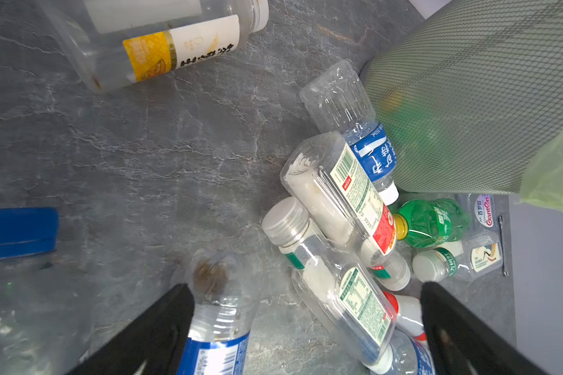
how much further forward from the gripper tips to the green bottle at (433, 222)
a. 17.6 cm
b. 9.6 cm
a
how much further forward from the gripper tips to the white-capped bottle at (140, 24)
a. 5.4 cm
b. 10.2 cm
b
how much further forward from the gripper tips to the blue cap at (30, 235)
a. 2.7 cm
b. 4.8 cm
a
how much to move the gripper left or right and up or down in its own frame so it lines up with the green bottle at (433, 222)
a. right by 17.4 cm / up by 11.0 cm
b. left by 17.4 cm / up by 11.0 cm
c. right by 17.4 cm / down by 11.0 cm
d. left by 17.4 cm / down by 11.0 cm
c
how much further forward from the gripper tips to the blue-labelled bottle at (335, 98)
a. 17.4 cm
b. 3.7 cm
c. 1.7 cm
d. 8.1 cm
a
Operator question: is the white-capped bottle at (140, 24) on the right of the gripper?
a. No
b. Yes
a
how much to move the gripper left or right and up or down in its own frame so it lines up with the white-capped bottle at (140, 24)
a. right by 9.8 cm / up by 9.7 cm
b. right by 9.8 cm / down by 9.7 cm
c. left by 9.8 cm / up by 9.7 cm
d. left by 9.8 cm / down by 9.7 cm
c
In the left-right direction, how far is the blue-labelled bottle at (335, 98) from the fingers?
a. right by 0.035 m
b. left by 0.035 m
a
